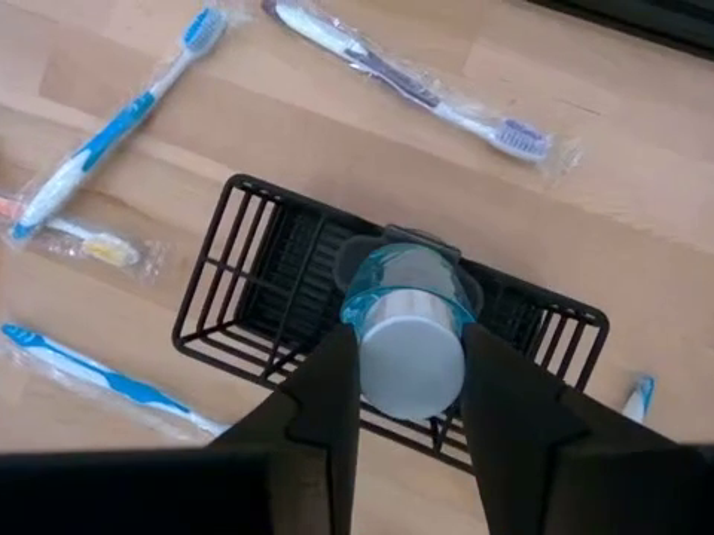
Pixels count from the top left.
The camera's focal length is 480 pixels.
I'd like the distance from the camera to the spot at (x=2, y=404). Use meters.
The spot at (x=2, y=404) sits about 0.310 m away.

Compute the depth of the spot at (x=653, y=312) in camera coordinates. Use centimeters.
Depth: 26.3 cm.

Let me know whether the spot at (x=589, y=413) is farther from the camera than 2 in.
yes

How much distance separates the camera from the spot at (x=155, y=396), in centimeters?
Somewhere near 29.0 cm.

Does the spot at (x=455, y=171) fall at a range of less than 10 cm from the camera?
no

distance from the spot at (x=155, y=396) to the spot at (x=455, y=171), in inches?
Roughly 8.7 in in a straight line.

